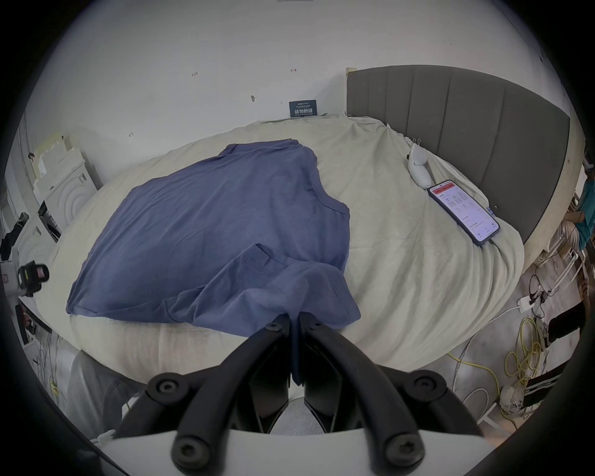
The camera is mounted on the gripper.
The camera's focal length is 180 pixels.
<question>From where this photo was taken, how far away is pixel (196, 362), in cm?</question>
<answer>Relative to the camera, pixel (196, 362) sits at a depth of 14.4 cm.</answer>
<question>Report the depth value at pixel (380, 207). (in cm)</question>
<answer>From where the picture was taken, pixel (380, 207) is about 26.7 cm away.</answer>
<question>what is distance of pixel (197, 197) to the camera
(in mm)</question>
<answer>In this image, the depth of pixel (197, 197) is roughly 347 mm.</answer>
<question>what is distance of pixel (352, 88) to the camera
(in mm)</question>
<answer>The distance from the camera to pixel (352, 88) is 708 mm.</answer>
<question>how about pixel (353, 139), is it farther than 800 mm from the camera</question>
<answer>No.</answer>
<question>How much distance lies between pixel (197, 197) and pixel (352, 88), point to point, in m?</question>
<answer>The estimated distance from pixel (352, 88) to pixel (197, 197) is 0.974 m.</answer>
